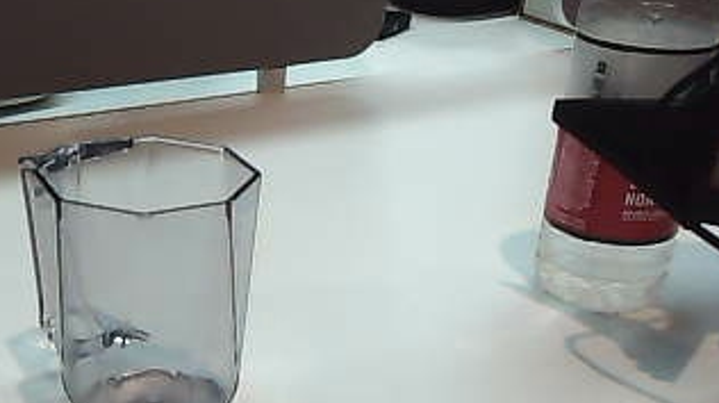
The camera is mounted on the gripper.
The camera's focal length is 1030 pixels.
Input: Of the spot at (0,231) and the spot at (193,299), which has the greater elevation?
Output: The spot at (193,299)
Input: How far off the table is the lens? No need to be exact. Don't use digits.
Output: Two hundred thirty-seven millimetres
